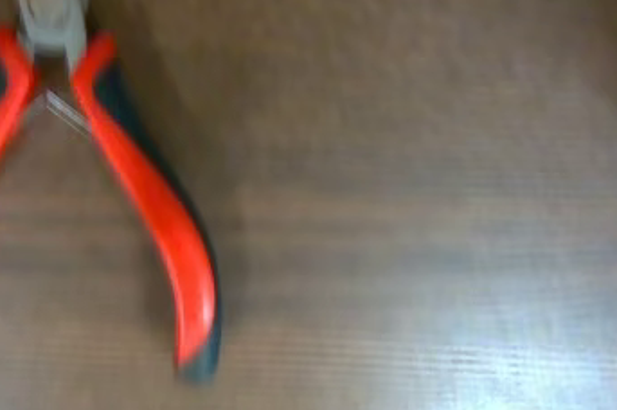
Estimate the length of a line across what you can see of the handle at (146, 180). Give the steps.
Actual size ≈ 7.9 cm
Edges: (95, 39), (215, 366)
Size in the image = √((215 − 95)² + (366 − 39)²) = 348 px
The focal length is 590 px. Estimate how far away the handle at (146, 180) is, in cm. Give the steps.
Distance = focal length × actual size / size in the image = 590 × 7.9 / 348 = 13.4 cm
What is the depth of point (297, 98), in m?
0.133
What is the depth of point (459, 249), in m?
0.150
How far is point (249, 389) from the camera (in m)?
0.160
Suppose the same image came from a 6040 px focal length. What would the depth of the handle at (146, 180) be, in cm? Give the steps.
Distance = focal length × actual size / size in the image = 6040 × 7.9 / 348 = 137.1 cm
